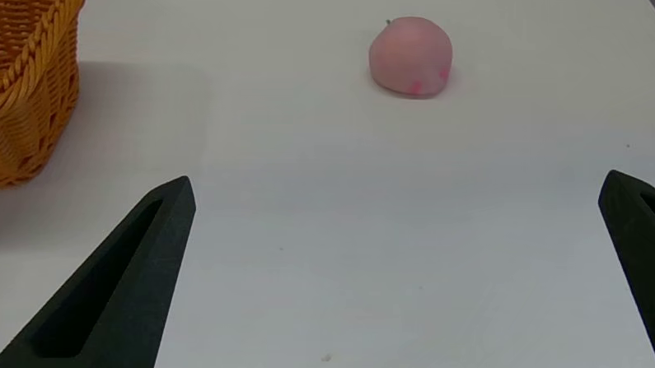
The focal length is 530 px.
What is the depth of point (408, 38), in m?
0.396
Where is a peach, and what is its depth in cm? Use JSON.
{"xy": [411, 54], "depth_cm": 39.5}
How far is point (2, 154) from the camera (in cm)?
32.0
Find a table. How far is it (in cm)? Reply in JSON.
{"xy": [346, 242], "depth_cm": 31.6}
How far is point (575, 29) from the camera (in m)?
0.484
